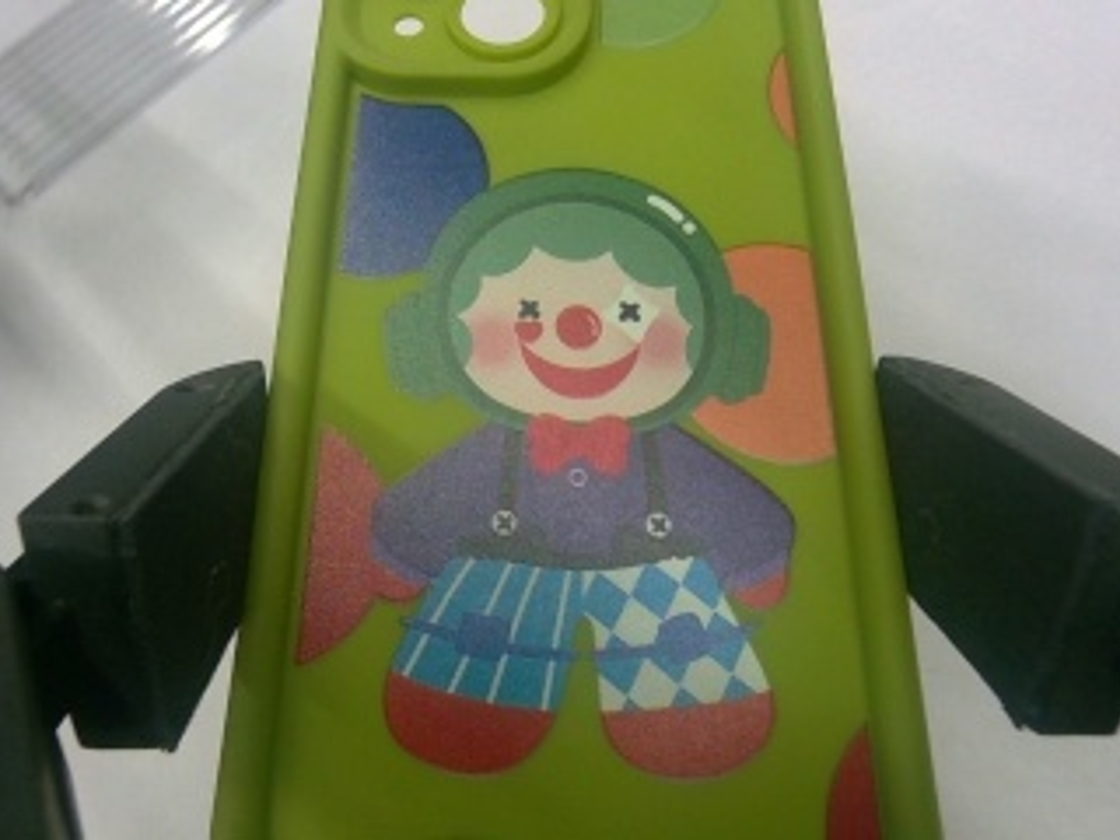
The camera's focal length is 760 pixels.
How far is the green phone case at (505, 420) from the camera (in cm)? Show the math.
Actual span ~ 6.8 cm
Endpoints: (271, 420), (876, 420)
Span in pixels = 876 - 271 = 605 px
Distance = focal length * actual span / span in pixels = 760 * 6.8 / 605 = 8.5 cm
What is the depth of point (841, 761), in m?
0.07
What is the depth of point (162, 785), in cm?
17.3
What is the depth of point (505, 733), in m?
0.08
